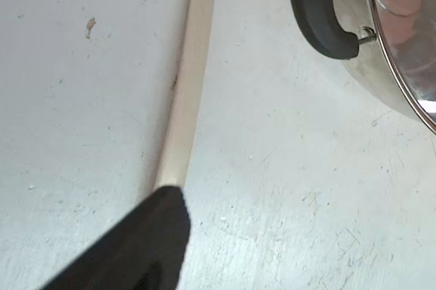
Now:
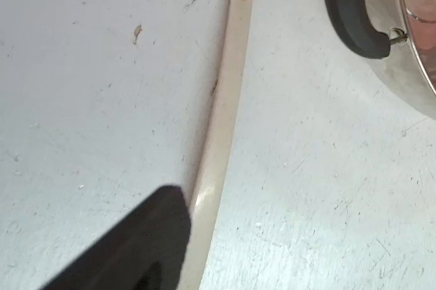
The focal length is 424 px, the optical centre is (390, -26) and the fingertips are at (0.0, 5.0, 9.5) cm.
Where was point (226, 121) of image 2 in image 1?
[188, 116]
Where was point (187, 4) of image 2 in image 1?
out of view
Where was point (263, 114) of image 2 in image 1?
[227, 108]
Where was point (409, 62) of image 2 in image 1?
[378, 60]
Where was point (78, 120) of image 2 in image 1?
[26, 118]
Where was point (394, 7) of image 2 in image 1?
[364, 4]
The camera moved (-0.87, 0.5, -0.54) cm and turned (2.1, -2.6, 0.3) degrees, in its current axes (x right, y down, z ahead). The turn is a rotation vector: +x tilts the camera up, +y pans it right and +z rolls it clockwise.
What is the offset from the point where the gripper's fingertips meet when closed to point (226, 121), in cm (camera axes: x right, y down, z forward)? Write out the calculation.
Same point in image 1: (188, 116)
Lens distortion: small
With the camera's turn undone = (188, 116) rotated by (-2.1, 2.6, -0.3) degrees = (209, 131)
Shift in x = 209 − 226 = -17 px
Pixels from centre = 209 − 390 = -181 px
Depth = (focal length × move right − pixels from centre × move ahead) / shift = (424 × (-0.87) − (-181) × (-0.54)) / (-17) = (-368.88 − 97.74) / (-17) = -466.62 / (-17) = 27.4 cm
Right of the camera ≈ -10.6 cm
Down from the camera ≈ 9.0 cm
From the fingertips = (right, down, depth) − fingertips = (-10.6, 9.0, 27.4) − (0.0, 5.0, 9.5) = (-10.6, 4.0, 17.9) cm
Between the fingers? no
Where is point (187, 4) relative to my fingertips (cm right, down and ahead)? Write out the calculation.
Same point in image 1: out of view, so can't triangulate
Estimated depth ≈ 27.3 cm
Right of the camera = (x − centre x) × depth / focal length = (187 − 390) × 27.3 / 424 = -13.1 cm
Down from the camera = (y − centre y) × depth / focal length = (4 − (-26)) × 27.3 / 424 = 1.9 cm
From the fingertips = (right, down, depth) − fingertips = (-13.1, 1.9, 27.3) − (0.0, 5.0, 9.5) = (-13.1, -3.1, 17.8) cm
Between the fingers? no
